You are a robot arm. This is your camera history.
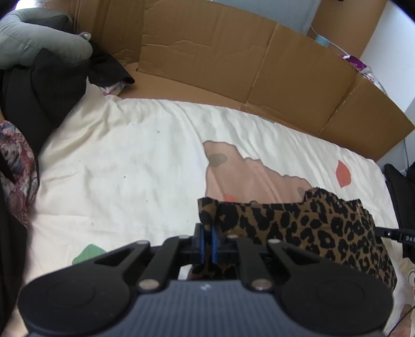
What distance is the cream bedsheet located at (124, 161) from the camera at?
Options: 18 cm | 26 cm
26 cm
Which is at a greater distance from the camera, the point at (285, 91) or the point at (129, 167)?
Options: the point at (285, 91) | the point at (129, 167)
the point at (285, 91)
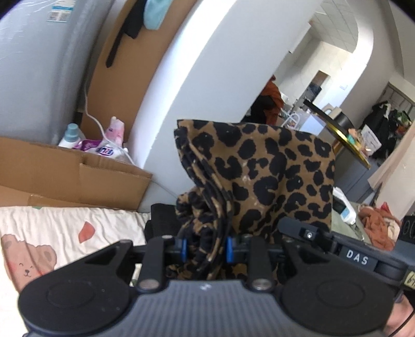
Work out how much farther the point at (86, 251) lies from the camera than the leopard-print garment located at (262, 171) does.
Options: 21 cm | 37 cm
37 cm
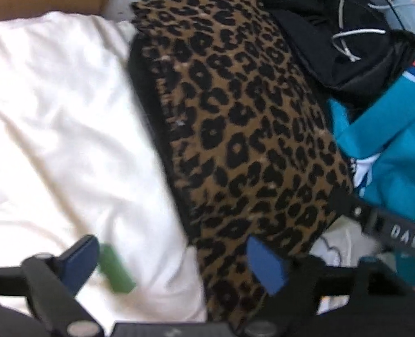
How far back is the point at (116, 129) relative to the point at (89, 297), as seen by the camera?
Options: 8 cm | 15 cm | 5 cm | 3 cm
8 cm
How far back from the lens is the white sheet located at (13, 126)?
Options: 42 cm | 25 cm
25 cm
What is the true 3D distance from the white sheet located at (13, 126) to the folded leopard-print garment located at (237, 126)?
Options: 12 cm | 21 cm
21 cm
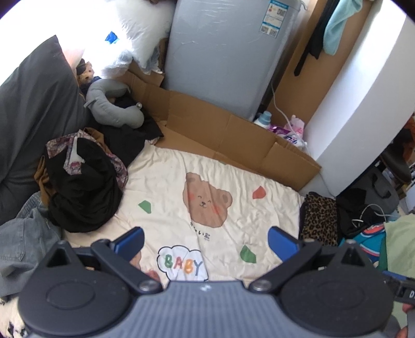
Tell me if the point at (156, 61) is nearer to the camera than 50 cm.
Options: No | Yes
No
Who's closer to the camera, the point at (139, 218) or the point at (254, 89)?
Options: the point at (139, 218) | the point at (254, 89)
the point at (139, 218)
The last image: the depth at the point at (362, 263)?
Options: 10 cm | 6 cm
6 cm
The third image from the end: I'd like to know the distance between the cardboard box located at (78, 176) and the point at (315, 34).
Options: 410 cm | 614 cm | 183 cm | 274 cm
410 cm
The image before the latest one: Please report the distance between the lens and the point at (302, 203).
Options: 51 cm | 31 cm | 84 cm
31 cm
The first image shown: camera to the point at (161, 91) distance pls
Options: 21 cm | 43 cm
43 cm
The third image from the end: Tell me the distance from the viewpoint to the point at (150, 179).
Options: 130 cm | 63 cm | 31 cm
63 cm
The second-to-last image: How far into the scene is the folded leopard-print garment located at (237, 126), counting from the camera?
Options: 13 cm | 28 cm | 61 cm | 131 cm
28 cm
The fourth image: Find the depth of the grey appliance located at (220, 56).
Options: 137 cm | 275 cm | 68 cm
68 cm
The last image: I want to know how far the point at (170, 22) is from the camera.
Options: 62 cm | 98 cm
62 cm
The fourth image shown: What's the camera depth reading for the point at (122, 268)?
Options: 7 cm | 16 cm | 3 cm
7 cm
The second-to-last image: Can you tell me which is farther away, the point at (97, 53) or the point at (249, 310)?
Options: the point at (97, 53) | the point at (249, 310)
the point at (97, 53)
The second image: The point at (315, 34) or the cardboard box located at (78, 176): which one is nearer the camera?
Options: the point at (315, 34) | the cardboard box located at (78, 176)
the cardboard box located at (78, 176)
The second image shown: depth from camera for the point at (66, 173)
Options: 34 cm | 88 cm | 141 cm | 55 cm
55 cm
